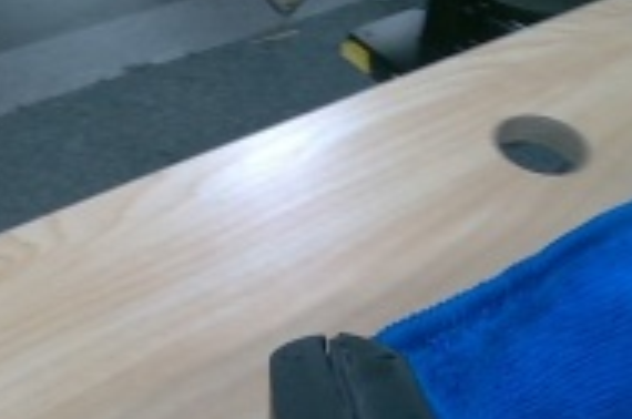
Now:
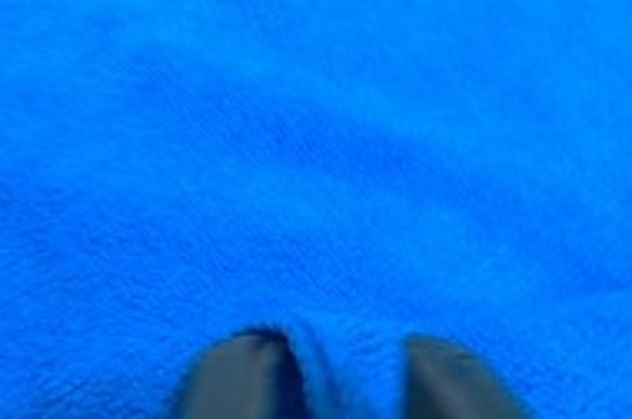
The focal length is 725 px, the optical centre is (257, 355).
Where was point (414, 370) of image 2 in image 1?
on the gripper
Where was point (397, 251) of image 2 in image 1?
out of view
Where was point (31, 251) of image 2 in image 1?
out of view
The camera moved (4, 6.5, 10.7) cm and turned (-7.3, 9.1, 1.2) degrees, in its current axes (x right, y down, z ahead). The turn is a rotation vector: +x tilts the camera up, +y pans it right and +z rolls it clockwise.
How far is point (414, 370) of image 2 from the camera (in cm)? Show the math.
Match in image 1: it moves with the camera, so can't triangulate
Depth: about 9.3 cm
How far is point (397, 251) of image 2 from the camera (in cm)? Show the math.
Match in image 1: out of view, so can't triangulate
Depth: about 13.4 cm
